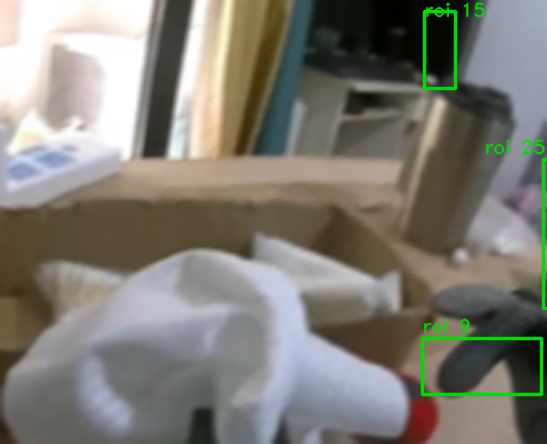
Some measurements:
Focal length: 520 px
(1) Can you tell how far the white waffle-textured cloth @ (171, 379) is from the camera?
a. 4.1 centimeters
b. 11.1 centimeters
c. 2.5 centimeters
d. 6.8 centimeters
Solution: b
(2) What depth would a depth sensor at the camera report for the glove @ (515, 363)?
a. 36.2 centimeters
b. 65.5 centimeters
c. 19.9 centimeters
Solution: c
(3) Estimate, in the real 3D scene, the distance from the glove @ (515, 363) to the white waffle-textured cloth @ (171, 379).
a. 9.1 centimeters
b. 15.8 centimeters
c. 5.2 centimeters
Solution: b
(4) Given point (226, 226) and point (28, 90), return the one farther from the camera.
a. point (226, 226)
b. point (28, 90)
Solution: b
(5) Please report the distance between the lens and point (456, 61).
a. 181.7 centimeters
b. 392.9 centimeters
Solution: a
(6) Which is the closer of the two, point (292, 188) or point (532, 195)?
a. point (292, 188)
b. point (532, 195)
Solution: a
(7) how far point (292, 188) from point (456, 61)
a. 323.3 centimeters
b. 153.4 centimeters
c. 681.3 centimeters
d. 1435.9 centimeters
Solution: b
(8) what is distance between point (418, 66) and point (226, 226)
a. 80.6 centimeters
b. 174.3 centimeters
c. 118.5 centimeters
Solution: b
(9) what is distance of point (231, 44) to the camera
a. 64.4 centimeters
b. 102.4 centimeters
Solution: b
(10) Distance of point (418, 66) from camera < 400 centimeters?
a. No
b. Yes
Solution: b
